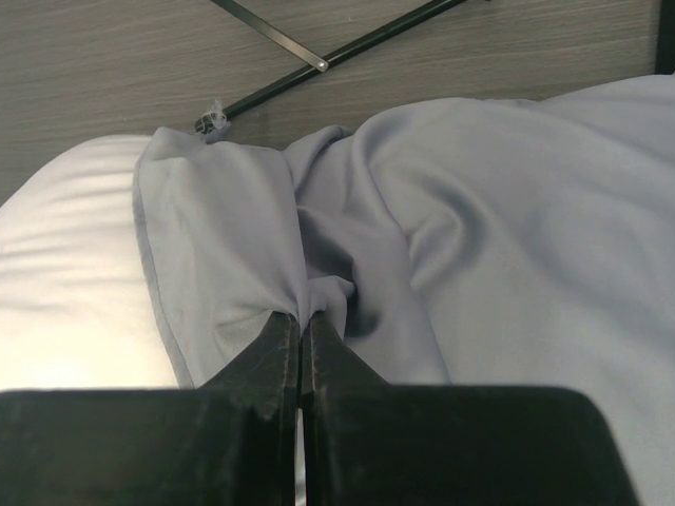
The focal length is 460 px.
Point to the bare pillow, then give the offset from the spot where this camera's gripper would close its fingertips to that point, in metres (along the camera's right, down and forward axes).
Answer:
(38, 285), offset (-0.169, -0.001, 0.114)

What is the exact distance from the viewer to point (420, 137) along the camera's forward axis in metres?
0.254

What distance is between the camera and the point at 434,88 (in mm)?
446

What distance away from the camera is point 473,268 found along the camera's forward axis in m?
0.221

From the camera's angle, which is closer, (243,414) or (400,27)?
(243,414)

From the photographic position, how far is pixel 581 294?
0.210 metres

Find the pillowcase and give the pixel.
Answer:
(311, 241)

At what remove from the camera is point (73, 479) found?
2.9 centimetres

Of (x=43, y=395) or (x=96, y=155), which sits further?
(x=96, y=155)

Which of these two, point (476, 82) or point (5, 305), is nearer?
point (5, 305)

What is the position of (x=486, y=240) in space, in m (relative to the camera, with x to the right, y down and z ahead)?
(0.071, -0.006, 0.224)

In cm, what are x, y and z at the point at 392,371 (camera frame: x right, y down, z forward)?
(2.4, 5.1, 19.7)

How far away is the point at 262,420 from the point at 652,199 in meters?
0.237

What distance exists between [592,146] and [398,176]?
0.096 metres

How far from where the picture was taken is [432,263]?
0.222 m

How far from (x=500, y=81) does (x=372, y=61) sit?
4.86 inches

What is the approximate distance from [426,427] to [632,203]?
0.755 feet

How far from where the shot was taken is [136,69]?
1.737 ft

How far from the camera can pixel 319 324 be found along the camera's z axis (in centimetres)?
11.9
